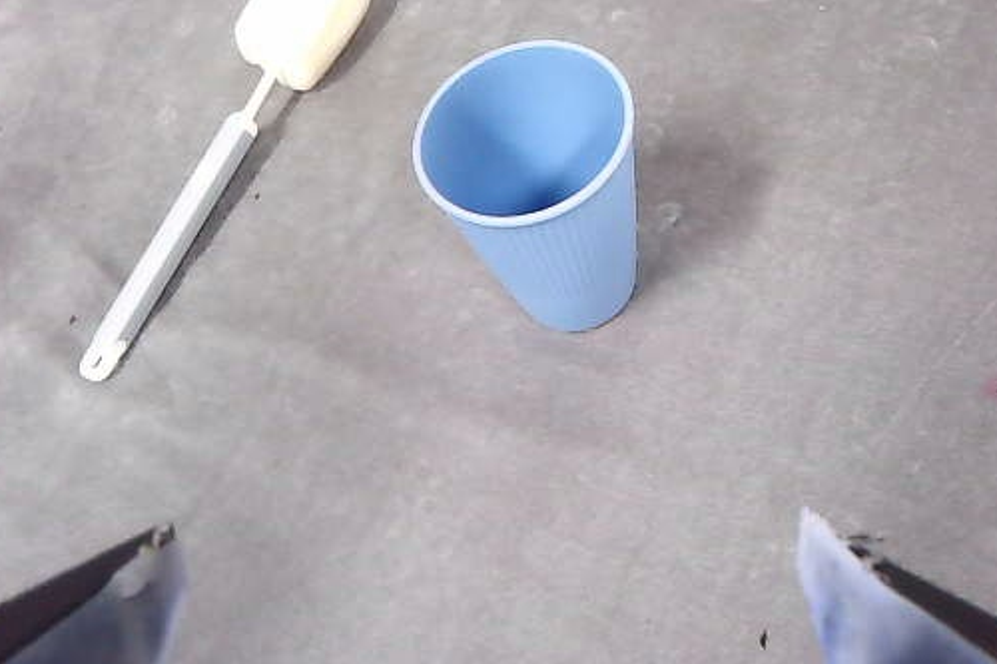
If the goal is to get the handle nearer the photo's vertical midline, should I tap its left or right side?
left
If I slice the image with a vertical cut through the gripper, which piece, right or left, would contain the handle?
left
